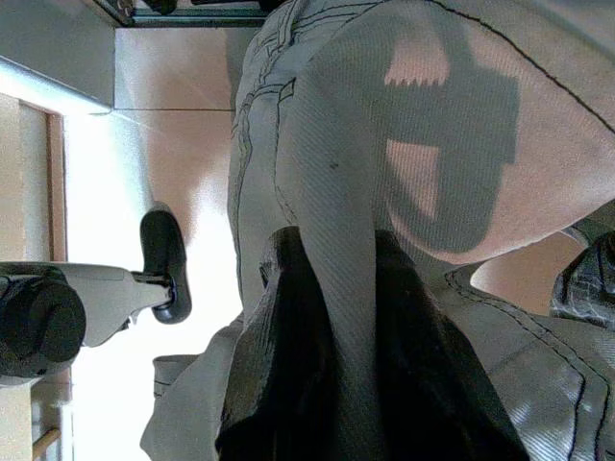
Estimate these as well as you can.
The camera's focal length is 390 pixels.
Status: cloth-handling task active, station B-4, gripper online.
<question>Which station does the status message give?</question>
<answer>B-4</answer>
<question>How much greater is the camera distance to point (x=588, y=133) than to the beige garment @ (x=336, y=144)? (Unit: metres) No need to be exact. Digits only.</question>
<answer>0.03</answer>
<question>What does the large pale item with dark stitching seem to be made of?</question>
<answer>Woven fabric, like denim</answer>
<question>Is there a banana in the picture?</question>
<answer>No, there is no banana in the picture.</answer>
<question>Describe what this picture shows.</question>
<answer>Two dark gripper fingers pinch a fold of pale stitched fabric, with a shadow across the cloth and a brightly lit floor to the left.</answer>
